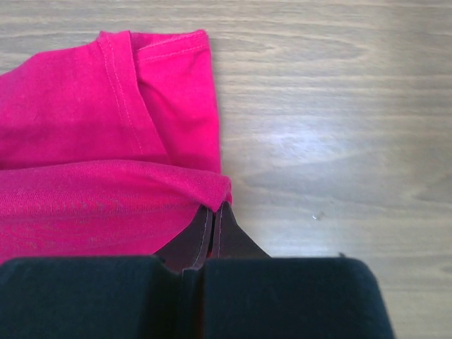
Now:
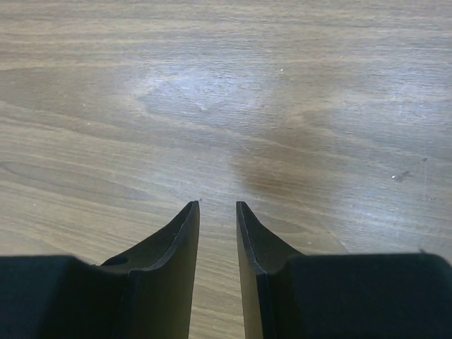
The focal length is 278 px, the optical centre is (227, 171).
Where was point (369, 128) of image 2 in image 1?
[292, 184]
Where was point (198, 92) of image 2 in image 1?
hidden
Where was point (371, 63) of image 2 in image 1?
[285, 138]
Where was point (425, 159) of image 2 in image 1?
[332, 202]
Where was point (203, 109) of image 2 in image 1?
hidden
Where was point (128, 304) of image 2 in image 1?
on the gripper
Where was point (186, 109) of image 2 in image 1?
hidden
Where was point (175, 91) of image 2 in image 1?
hidden
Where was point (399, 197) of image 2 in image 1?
[320, 232]
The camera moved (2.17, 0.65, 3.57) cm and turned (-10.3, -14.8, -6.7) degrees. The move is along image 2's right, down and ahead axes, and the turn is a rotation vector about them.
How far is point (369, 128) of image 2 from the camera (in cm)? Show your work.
In image 1: (292, 184)
Lens distortion: small
With the camera's turn undone = (292, 184) rotated by (10.3, 14.8, 6.7) degrees = (376, 145)
Shift in y = 145 - 128 = 17 px
Pixels from centre = 145 - 171 = -26 px
Depth = (focal length * move down - pixels from centre * move ahead) / shift = (278 * 0.65 - (-26) * 3.57) / 17 = (180.7 - (-92.82)) / 17 = 273.52 / 17 = 16.1 cm
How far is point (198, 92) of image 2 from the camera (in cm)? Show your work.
In image 1: hidden, so can't triangulate
Depth: about 17.5 cm
